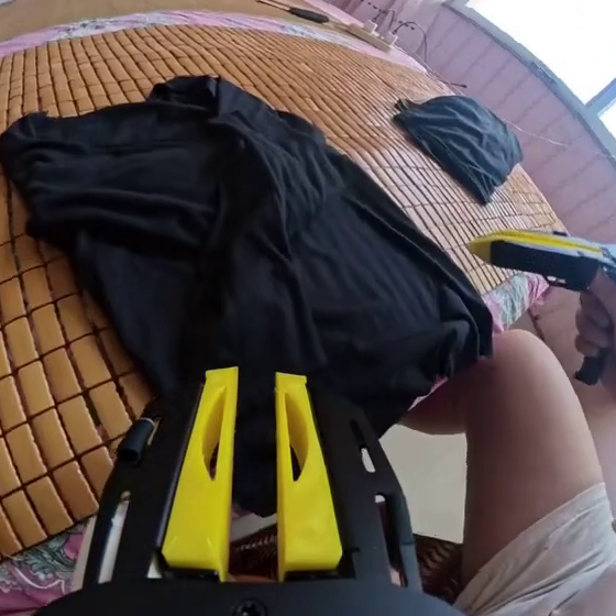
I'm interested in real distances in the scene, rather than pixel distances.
point-to-point distance pixel (19, 573)–pixel (204, 402): 20.8 centimetres
pixel (204, 402) distance from lens: 9.4 centimetres
nearer the camera, pixel (432, 372) or pixel (19, 573): pixel (19, 573)
pixel (190, 239) distance to camera: 24.3 centimetres
pixel (72, 531)-pixel (174, 498) closer to camera: pixel (174, 498)
depth to pixel (9, 331): 16.1 centimetres
